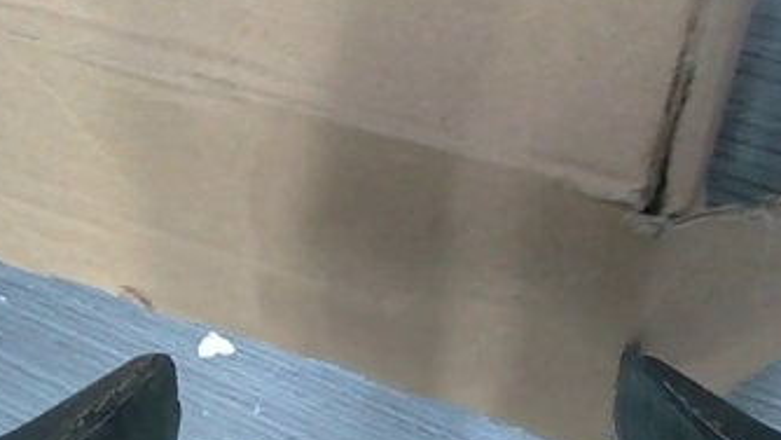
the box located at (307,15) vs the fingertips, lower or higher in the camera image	higher
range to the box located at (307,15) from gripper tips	5.7cm
